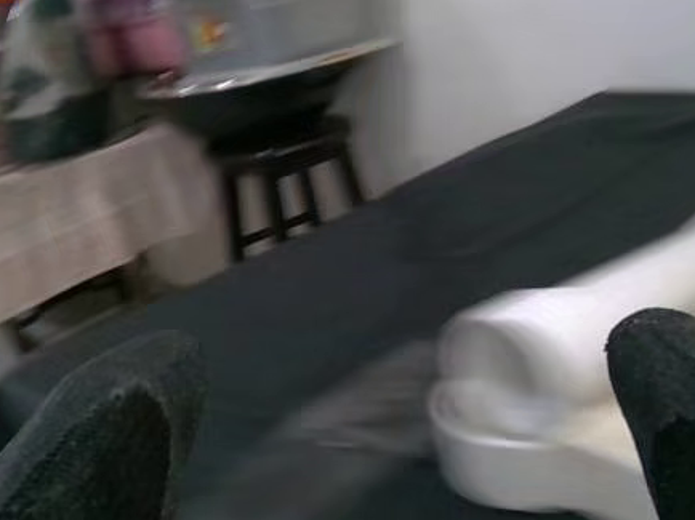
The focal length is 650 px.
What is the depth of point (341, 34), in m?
0.975
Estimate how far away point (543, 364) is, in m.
0.216
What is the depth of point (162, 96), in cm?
98.4
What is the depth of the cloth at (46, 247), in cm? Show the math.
Actual span ~ 20.9 cm
Endpoints: (23, 168), (59, 291)
Span in the image = sqrt((59 - 23)**2 + (291 - 168)**2) = 128 px
Distance = focal length * actual span / span in the image = 650 * 20.9 / 128 = 106.1 cm
